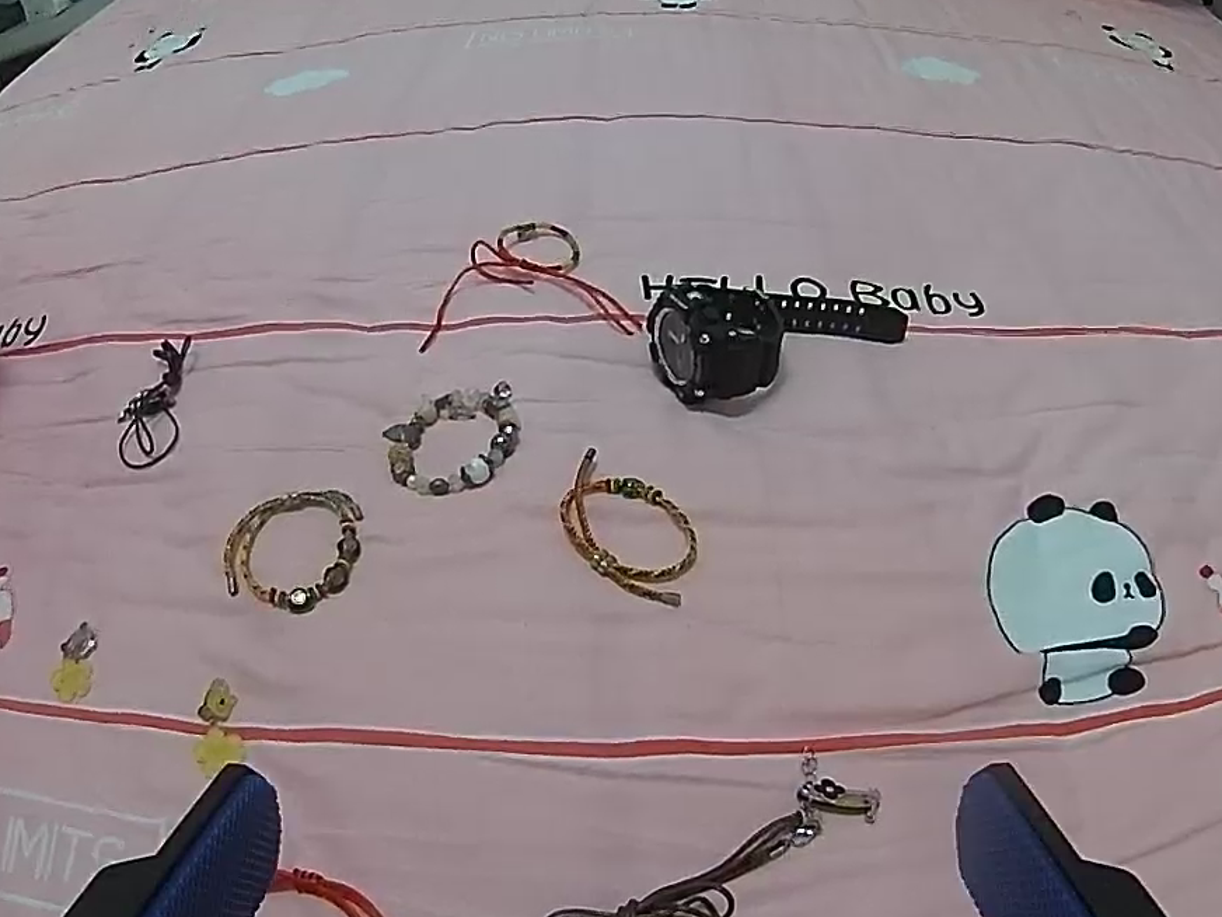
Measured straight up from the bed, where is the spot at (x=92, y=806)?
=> 0.0 in
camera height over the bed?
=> 11.3 in
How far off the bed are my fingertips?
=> 6.3 in
